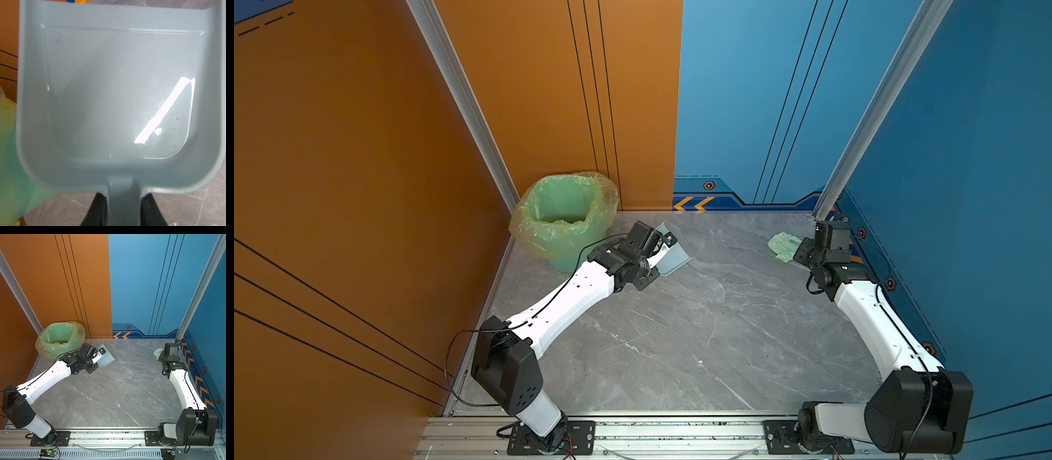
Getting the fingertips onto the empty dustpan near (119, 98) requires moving 2 mm left, 58 mm up and 15 mm forward.
